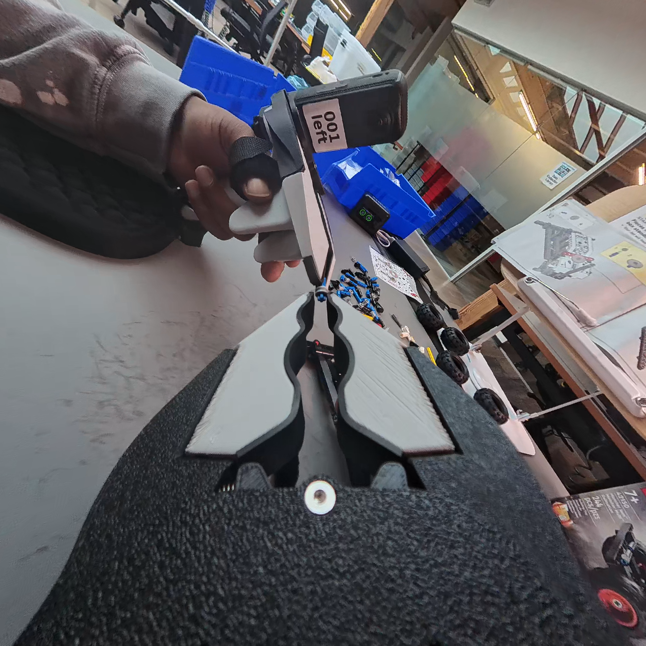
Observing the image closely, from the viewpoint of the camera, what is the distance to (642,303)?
344 mm

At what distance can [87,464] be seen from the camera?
0.130 m

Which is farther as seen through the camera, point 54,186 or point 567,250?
point 567,250

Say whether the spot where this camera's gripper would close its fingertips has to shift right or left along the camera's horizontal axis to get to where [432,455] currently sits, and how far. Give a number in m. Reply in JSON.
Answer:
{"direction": "right", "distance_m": 0.026}

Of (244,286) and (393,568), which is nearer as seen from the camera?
(393,568)

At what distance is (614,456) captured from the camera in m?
1.230

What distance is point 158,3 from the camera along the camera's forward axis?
237.0 cm

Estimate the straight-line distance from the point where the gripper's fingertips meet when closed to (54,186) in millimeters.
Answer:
203

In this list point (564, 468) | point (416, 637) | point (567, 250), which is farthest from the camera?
point (564, 468)

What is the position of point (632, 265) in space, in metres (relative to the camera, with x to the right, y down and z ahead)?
(0.410, -0.076, 0.359)

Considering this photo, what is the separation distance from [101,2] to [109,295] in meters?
3.628

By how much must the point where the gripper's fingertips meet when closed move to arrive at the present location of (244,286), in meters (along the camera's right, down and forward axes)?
(-0.078, -0.022, 0.118)

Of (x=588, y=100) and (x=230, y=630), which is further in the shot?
(x=588, y=100)

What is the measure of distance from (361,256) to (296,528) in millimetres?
497

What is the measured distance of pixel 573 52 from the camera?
3164mm

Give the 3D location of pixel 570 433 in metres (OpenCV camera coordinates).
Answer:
(1.395, 0.624, 1.526)

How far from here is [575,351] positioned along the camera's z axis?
1.209ft

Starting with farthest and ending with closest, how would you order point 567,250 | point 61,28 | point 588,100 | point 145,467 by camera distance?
1. point 588,100
2. point 567,250
3. point 61,28
4. point 145,467

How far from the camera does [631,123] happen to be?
9.892ft

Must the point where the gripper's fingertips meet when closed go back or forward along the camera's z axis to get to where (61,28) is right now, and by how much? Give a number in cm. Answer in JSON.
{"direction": "forward", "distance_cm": 2.3}

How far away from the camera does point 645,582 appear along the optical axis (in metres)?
0.273

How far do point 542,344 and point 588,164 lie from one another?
3452mm

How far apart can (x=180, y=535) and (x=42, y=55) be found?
0.943 ft

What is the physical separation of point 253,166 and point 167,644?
194 mm

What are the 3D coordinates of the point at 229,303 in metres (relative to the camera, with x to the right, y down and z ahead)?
(-0.085, -0.018, 0.246)

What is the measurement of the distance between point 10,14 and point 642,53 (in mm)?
4991

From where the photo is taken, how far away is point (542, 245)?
1.383 ft
